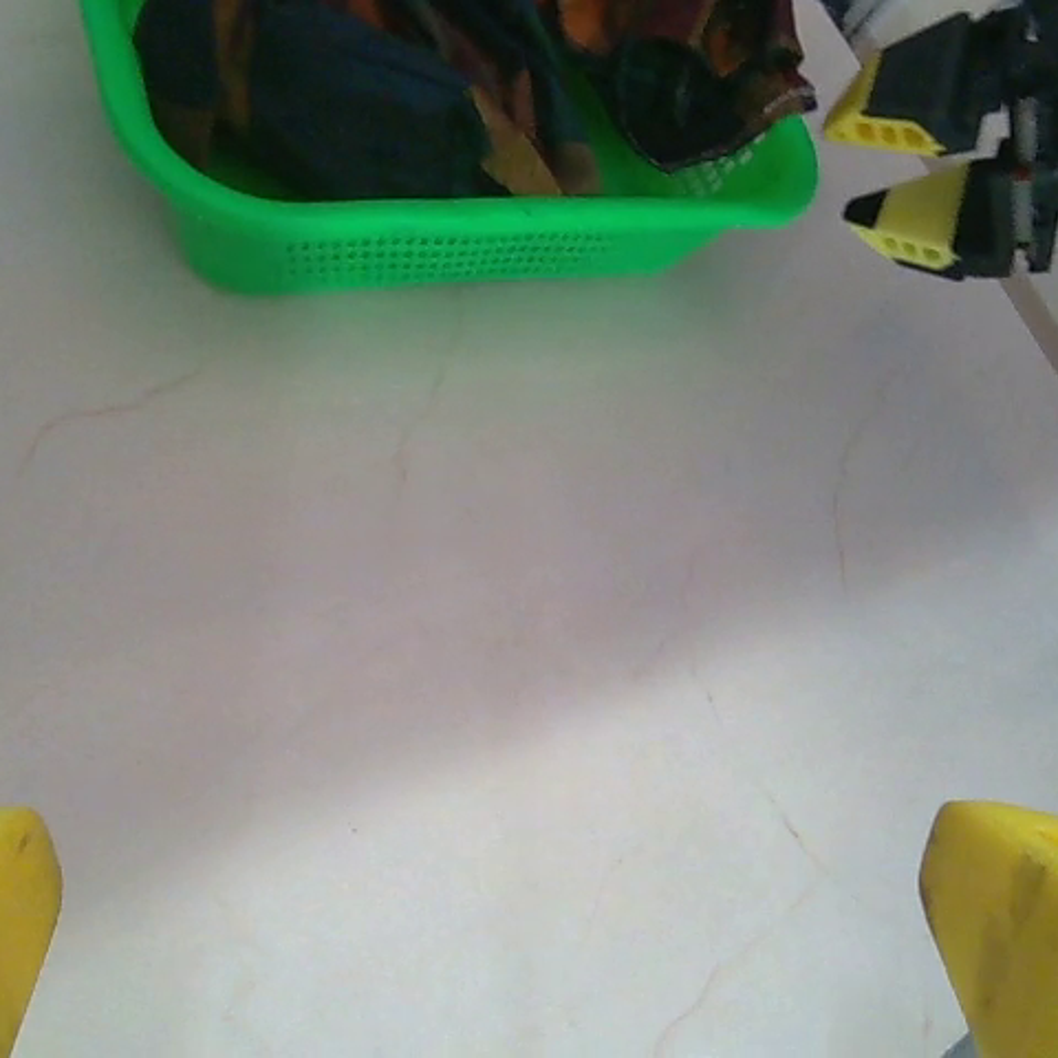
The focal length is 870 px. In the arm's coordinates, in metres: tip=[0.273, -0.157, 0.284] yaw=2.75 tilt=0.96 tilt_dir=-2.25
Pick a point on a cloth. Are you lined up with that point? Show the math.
Cloth: pixel (362, 98)
Where the gripper would land if lowered vertically: (218, 925)
Error right in the image ≈ 0.011 m
Error up in the image ≈ 0.326 m
Image right, in the arm's axes = (cos(yaw), sin(yaw)) = (cos(2.75), sin(2.75)) = (-0.924, 0.382)
Image up, in the arm's axes = (-sin(yaw), cos(yaw)) = (-0.382, -0.924)
Move = error right · image right + error up · image up = 0.011 · (-0.924, 0.382) + 0.326 · (-0.382, -0.924) = (-0.135, -0.297) m
Target = tip + move = (0.273, -0.157) + (-0.135, -0.297) = (0.138, -0.454) m
Distance to move = √((-0.135)² + (-0.297)²) = 0.326 m
Lined up (within 0.02 m)? 0.326 ≥ 0.02, so no
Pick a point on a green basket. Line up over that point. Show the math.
Green basket: pixel (254, 241)
Where the gripper would land if lowered vertically: (218, 925)
Error right in the image ≈ -0.023 m, ignoring height (the point only appears right of the landing spot because of the viewpoint)
Error up in the image ≈ 0.259 m
Image right, in the arm's axes = (cos(yaw), sin(yaw)) = (cos(2.75), sin(2.75)) = (-0.924, 0.382)
Image up, in the arm's axes = (-sin(yaw), cos(yaw)) = (-0.382, -0.924)
Move = error right · image right + error up · image up = -0.023 · (-0.924, 0.382) + 0.259 · (-0.382, -0.924) = (-0.078, -0.248) m
Target = tip + move = (0.273, -0.157) + (-0.078, -0.248) = (0.195, -0.405) m
Distance to move = √((-0.078)² + (-0.248)²) = 0.260 m
Lined up already (within 0.02 m)? 0.260 ≥ 0.02, so no
